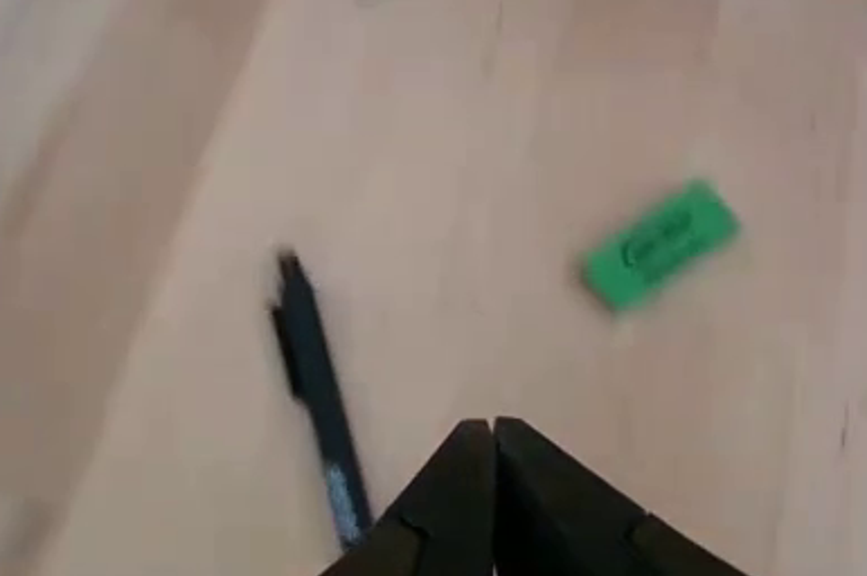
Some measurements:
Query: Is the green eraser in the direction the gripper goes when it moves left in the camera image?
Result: No
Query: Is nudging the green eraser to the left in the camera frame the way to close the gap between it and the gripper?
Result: Yes
